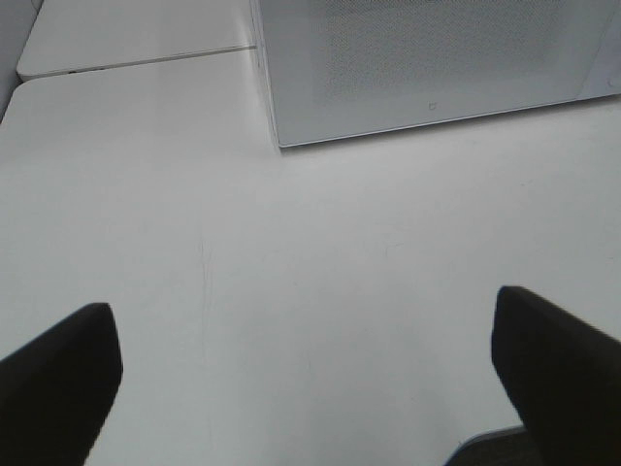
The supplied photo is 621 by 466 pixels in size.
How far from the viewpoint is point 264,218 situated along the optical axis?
47.8cm

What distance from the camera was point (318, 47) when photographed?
1.442 feet

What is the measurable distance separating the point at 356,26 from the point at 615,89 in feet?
1.017

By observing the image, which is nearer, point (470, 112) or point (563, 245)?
point (563, 245)

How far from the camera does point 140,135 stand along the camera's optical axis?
0.584 metres

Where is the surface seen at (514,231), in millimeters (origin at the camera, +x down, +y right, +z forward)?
(18, 188, 439)

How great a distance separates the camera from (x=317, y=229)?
46.2 centimetres

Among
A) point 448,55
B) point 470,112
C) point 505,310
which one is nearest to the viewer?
point 505,310

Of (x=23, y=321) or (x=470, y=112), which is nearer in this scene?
(x=23, y=321)

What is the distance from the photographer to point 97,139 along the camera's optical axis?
587 mm

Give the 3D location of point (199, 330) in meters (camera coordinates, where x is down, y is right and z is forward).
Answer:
(0.099, -0.091, 0.401)

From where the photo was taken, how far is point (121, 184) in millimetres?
529

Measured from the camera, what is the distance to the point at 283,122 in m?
0.501

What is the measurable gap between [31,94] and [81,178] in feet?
0.711

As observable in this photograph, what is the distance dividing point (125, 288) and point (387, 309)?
0.769 ft

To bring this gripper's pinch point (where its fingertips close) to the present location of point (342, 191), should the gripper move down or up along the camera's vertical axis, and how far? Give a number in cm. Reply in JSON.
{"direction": "up", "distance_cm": 5.2}

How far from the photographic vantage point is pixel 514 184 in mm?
477

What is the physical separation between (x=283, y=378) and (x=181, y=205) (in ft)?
0.720

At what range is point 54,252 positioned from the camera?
0.471 metres

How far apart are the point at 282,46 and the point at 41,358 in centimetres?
38.8

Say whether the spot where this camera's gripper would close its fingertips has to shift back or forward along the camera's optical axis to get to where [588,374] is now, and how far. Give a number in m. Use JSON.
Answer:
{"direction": "back", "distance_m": 0.035}

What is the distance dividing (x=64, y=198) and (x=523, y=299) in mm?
519

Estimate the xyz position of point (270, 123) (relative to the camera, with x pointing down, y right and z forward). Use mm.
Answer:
(-99, -43, 539)

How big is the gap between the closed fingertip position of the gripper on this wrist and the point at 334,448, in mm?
249

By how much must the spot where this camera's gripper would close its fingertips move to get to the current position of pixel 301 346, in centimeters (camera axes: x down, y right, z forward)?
(7.6, -0.6, 26.3)

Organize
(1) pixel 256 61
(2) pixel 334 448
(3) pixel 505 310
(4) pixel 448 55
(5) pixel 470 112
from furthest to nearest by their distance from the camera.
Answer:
(1) pixel 256 61
(5) pixel 470 112
(4) pixel 448 55
(2) pixel 334 448
(3) pixel 505 310

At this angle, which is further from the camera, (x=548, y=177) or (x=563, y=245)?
(x=548, y=177)
